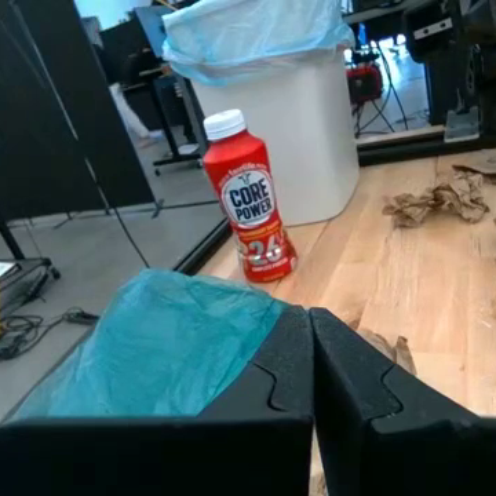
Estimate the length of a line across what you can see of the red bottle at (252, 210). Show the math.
Real size ≈ 18.3 cm
Opposite edges: (220, 113), (275, 278)
Size in the image = √((275 − 220)² + (278 − 113)²) = 174 px
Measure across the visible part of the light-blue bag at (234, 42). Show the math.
Real size ≈ 22.0 cm
Opposite edges: (166, 42), (353, 42)
Size in the image = 353 − 166 = 187 px
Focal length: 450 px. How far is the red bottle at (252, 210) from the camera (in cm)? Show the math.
Distance = focal length × real size / size in the image = 450 × 18.3 / 174 = 47.3 cm
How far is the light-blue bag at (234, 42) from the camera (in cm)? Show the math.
Distance = focal length × real size / size in the image = 450 × 22.0 / 187 = 52.9 cm
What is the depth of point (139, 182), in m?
3.493
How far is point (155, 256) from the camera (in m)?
2.740
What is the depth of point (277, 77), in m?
0.506
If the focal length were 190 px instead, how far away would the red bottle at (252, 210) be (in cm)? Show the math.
Distance = focal length × real size / size in the image = 190 × 18.3 / 174 = 20.0 cm
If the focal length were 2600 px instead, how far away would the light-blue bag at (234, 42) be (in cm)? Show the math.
Distance = focal length × real size / size in the image = 2600 × 22.0 / 187 = 305.9 cm
